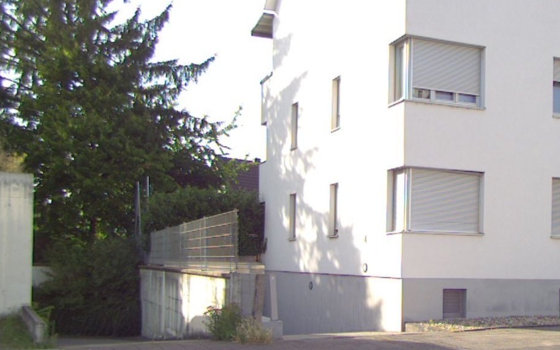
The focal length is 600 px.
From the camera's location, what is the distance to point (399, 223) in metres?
12.9

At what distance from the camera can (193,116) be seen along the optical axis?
30.1 meters

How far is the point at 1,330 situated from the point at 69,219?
49.6ft

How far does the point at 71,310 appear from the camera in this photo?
23.2m

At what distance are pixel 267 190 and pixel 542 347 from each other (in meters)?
14.0

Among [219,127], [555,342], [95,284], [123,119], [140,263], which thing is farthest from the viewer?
[219,127]

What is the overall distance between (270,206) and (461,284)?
9226 millimetres

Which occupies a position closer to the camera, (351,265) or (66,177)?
(351,265)

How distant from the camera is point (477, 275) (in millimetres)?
12889

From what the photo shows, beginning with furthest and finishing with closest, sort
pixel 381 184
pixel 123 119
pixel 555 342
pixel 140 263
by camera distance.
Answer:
1. pixel 123 119
2. pixel 140 263
3. pixel 381 184
4. pixel 555 342

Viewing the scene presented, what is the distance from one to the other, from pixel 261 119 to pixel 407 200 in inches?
419

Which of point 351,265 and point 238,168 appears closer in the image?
point 351,265

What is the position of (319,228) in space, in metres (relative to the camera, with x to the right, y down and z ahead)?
(1.11, 1.42, 16.79)

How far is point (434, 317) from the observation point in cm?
1217

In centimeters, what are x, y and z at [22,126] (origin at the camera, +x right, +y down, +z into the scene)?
(-991, -170, 2649)

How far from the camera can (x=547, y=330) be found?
10.0m

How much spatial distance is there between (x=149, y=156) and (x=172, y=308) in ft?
41.0

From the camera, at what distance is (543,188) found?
1337 cm

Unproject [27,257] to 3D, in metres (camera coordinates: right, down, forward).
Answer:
(-4.92, 1.64, 13.02)

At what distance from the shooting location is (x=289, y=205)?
19.5 metres

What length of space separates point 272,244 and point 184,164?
561 inches

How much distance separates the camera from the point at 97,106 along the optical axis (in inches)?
1042

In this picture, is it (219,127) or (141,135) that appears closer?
(141,135)
